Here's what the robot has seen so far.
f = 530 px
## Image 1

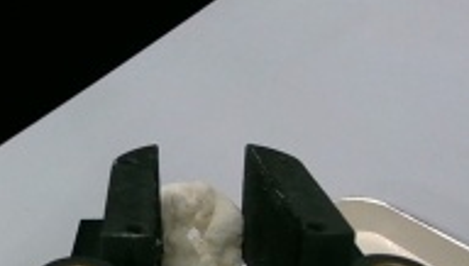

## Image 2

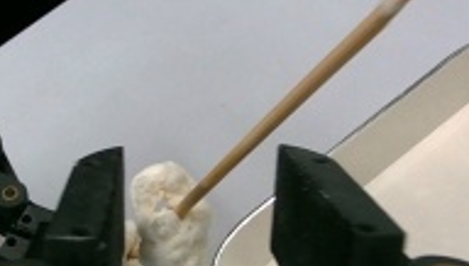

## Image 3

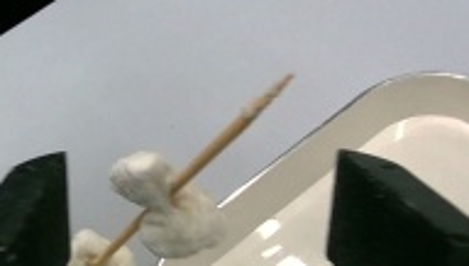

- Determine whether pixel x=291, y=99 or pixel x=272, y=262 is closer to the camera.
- It's pixel x=272, y=262.
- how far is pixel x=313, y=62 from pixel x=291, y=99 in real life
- approx 2.8 cm
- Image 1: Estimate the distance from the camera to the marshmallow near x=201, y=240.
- I'd estimate 8.9 cm.
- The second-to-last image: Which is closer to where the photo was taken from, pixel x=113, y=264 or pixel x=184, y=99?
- It's pixel x=113, y=264.
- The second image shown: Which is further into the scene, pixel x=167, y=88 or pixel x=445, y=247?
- Pixel x=167, y=88 is farther.
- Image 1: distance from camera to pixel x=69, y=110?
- Pixel x=69, y=110 sits about 50.0 cm away.
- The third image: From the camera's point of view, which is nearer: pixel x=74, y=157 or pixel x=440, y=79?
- Pretty sure it's pixel x=440, y=79.
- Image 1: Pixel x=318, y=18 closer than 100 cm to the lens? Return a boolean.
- true
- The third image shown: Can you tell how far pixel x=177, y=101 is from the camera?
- Pixel x=177, y=101 sits about 30.3 cm away.
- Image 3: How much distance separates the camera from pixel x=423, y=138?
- It's about 22.7 cm away.
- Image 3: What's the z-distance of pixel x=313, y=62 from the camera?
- It's roughly 28.8 cm from the lens.
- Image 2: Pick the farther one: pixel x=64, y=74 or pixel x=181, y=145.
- Pixel x=64, y=74.
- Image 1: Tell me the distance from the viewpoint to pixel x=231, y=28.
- About 51.8 cm from the camera.
